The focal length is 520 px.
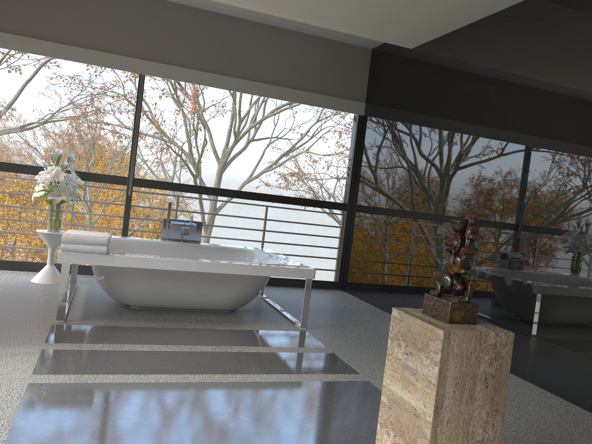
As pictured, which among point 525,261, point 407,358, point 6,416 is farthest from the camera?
point 525,261

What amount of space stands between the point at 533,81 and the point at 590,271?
146 centimetres

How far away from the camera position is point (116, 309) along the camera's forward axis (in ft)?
13.9

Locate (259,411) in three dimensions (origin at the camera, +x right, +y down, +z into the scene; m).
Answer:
(-0.18, 0.93, 2.58)

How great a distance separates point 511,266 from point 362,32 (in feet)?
8.98

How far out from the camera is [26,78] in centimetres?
713

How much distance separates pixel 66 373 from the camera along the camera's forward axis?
109 inches

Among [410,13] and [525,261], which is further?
[410,13]

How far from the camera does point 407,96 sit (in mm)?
5481

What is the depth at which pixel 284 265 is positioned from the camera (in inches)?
171

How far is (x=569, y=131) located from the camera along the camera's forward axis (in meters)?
3.47

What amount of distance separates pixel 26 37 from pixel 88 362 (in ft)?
12.1

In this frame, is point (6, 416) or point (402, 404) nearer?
point (402, 404)

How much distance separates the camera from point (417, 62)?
535 centimetres

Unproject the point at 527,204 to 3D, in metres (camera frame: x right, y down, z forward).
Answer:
(1.67, -0.13, 3.77)

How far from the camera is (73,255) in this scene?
145 inches

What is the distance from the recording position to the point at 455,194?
456 centimetres

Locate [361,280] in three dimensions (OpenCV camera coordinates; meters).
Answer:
(0.76, 0.67, 6.04)

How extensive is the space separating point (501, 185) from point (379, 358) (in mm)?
1627

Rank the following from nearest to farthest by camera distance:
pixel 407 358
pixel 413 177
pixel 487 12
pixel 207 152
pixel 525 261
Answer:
pixel 407 358 < pixel 525 261 < pixel 487 12 < pixel 413 177 < pixel 207 152

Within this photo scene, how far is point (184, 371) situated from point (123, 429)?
79 centimetres

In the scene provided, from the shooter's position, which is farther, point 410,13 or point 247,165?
point 247,165

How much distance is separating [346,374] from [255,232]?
15.1ft
